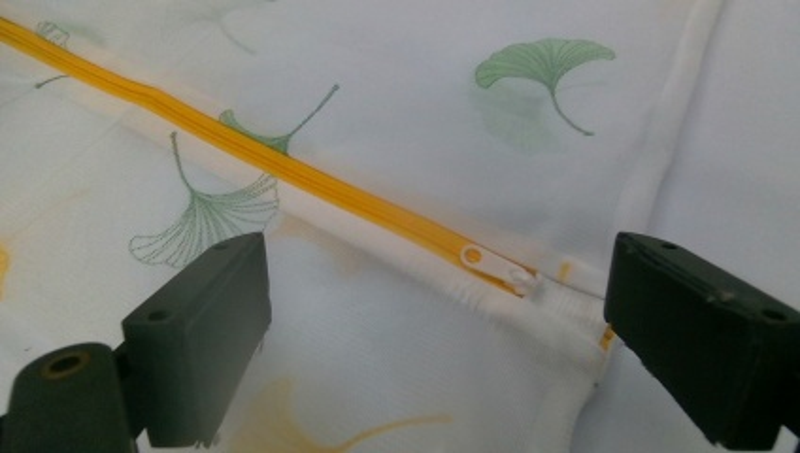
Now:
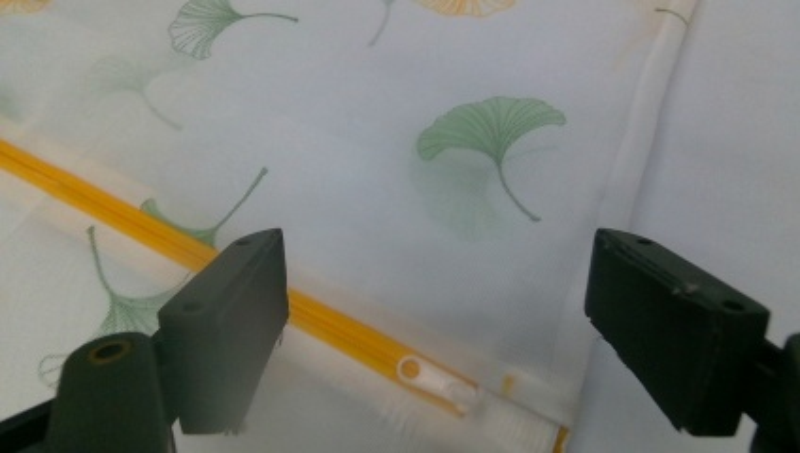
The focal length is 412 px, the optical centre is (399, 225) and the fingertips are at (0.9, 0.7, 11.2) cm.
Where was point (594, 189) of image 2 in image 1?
[644, 109]
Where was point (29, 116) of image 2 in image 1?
[114, 43]
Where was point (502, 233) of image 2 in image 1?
[557, 145]
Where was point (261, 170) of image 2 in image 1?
[333, 87]
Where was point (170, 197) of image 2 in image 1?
[247, 109]
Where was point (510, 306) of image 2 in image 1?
[565, 206]
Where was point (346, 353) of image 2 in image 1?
[412, 242]
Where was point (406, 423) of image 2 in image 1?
[470, 300]
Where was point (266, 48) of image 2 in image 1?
out of view
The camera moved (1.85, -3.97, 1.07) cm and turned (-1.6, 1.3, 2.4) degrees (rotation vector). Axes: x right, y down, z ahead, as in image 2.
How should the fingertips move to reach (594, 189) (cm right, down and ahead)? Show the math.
In image 1: (644, 109)
Lens distortion: small
Without the rotation = (644, 109) rotated by (1.6, -1.3, -2.4) degrees = (628, 88)
Parallax in y = 88 − 189 = -101 px
Pixels from centre = 88 − 225 = -137 px
Depth = (focal length × move down − pixels from centre × move ahead) / parallax = (412 × (-3.97) − (-137) × 1.07) / (-101) = (-1635.64 − (-146.59)) / (-101) = -1489.05 / (-101) = 14.7 cm
Right of the camera = (x − centre x) × depth / focal length = (594 − 399) × 14.7 / 412 = 7.0 cm
Down from the camera = (y − centre y) × depth / focal length = (189 − 225) × 14.7 / 412 = -1.3 cm
From the fingertips = (right, down, depth) − fingertips = (7.0, -1.3, 14.7) − (0.9, 0.7, 11.2) = (6.1, -2.0, 3.5) cm
Is that point where the fingertips would close? no
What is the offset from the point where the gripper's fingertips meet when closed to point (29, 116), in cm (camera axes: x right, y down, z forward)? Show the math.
In image 1: (114, 43)
Lens distortion: small
Without the rotation = (114, 43) rotated by (1.6, -1.3, -2.4) degrees = (88, 39)
Parallax in y = 39 − 116 = -77 px
Pixels from centre = 39 − 225 = -186 px
Depth = (focal length × move down − pixels from centre × move ahead) / parallax = (412 × (-3.97) − (-186) × 1.07) / (-77) = (-1635.64 − (-199.02)) / (-77) = -1436.62 / (-77) = 18.7 cm
Right of the camera ≈ -17.0 cm
Down from the camera ≈ -5.0 cm
From the fingertips = (right, down, depth) − fingertips = (-17.0, -5.0, 18.7) − (0.9, 0.7, 11.2) = (-17.9, -5.7, 7.5) cm
Is that point where the fingertips would close? no
